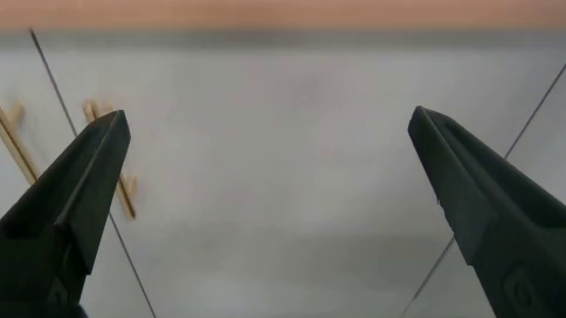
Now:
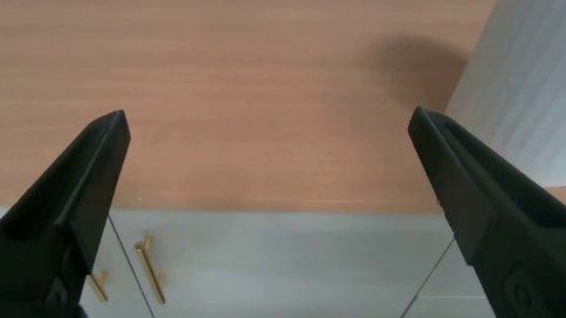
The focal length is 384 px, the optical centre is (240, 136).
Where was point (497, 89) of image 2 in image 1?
out of view
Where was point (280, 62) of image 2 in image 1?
out of view
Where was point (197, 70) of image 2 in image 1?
out of view
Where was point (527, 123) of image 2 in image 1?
out of view
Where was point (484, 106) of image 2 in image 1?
out of view
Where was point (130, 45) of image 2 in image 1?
out of view
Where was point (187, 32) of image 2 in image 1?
out of view
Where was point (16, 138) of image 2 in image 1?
out of view
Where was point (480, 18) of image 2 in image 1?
out of view
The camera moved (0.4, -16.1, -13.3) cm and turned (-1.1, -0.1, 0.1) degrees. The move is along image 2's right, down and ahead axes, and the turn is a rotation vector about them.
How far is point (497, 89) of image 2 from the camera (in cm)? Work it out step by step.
Match in image 1: out of view, so can't triangulate
Estimated depth ≈ 34.5 cm
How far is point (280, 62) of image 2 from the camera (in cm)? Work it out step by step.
Match in image 1: out of view, so can't triangulate
Estimated depth ≈ 55.0 cm
